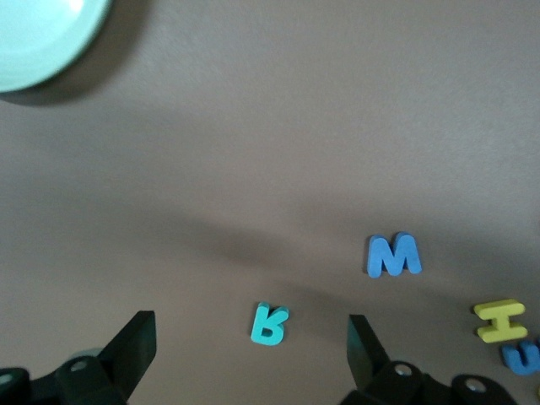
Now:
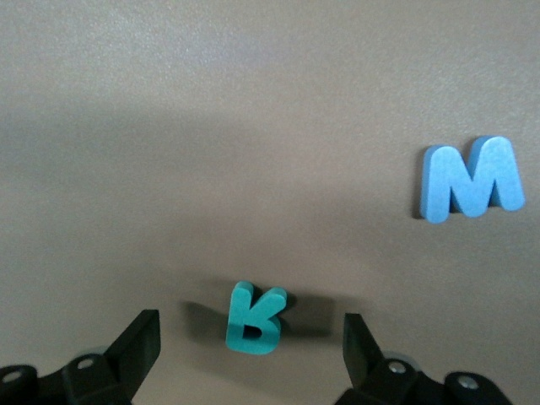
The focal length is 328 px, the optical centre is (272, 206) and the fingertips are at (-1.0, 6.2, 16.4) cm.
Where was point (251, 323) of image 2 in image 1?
[267, 327]
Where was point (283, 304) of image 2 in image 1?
[287, 316]
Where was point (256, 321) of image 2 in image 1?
[270, 326]
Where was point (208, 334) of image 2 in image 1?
[240, 332]
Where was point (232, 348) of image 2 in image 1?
[254, 340]
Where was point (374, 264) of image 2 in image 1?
[340, 296]
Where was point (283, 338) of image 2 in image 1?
[285, 336]
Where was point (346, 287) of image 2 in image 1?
[323, 308]
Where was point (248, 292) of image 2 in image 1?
[266, 309]
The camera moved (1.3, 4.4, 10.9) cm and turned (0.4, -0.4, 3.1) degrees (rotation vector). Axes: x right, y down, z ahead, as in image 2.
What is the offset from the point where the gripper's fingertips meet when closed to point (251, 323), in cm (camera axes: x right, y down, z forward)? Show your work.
In image 1: (267, 327)
Lens distortion: small
With the camera's turn undone = (267, 327) rotated by (-0.4, 0.4, -3.1) degrees = (276, 330)
Disparity in x = 276 - 251 = 25 px
Pixels from centre = 276 - 272 = 4 px
Depth = (focal length · move right - pixels from centre · move ahead) / disparity = (328 · 1.3 - 4 · 10.9) / 25 = (426.4 - 43.6) / 25 = 382.8 / 25 = 15.3 cm
Right of the camera = (x - centre x) · depth / focal length = (251 - 272) · 15.3 / 328 = -1.0 cm
Down from the camera = (y - centre y) · depth / focal length = (323 - 206) · 15.3 / 328 = 5.5 cm
From the fingertips = (right, down, depth) - fingertips = (-1.0, 5.5, 15.3) - (-1.0, 6.2, 16.4) = (0.0, -0.7, -1.1) cm
Between the fingers? yes
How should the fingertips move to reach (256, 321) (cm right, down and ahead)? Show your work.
In image 1: (270, 326)
Lens distortion: small
With the camera's turn undone = (270, 326) rotated by (-0.4, 0.4, -3.1) degrees = (279, 328)
Disparity in x = 279 - 256 = 23 px
Pixels from centre = 279 - 272 = 7 px
Depth = (focal length · move right - pixels from centre · move ahead) / disparity = (328 · 1.3 - 7 · 10.9) / 23 = (426.4 - 76.3) / 23 = 350.1 / 23 = 15.2 cm
Right of the camera = (x - centre x) · depth / focal length = (256 - 272) · 15.2 / 328 = -0.7 cm
Down from the camera = (y - centre y) · depth / focal length = (321 - 206) · 15.2 / 328 = 5.3 cm
From the fingertips = (right, down, depth) - fingertips = (-0.7, 5.3, 15.2) - (-1.0, 6.2, 16.4) = (0.3, -0.9, -1.2) cm
Between the fingers? yes
